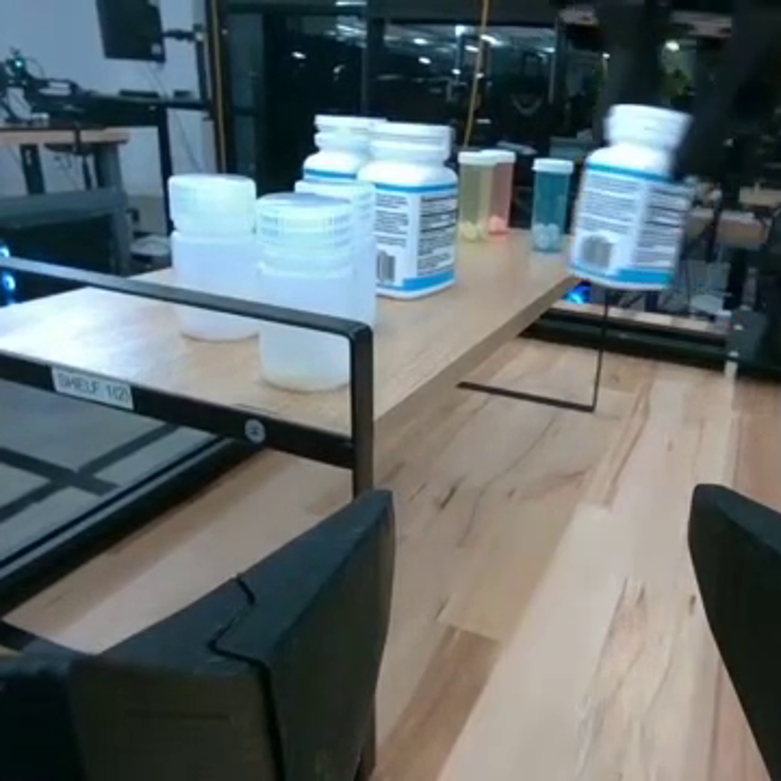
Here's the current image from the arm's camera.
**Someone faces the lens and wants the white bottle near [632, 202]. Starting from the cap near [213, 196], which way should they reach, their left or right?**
left

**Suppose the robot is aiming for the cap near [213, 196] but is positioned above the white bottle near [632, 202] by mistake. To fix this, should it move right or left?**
left

